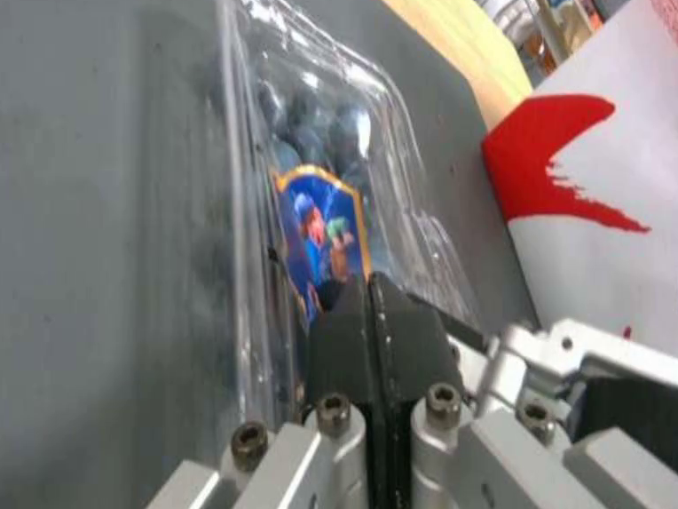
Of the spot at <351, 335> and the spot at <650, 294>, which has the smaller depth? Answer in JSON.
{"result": "spot at <351, 335>"}
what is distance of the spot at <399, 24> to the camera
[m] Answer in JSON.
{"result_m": 0.364}
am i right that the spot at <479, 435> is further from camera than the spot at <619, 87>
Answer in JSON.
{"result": false}
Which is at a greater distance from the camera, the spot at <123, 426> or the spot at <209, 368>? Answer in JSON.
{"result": "spot at <209, 368>"}
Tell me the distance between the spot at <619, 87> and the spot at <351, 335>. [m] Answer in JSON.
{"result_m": 0.289}
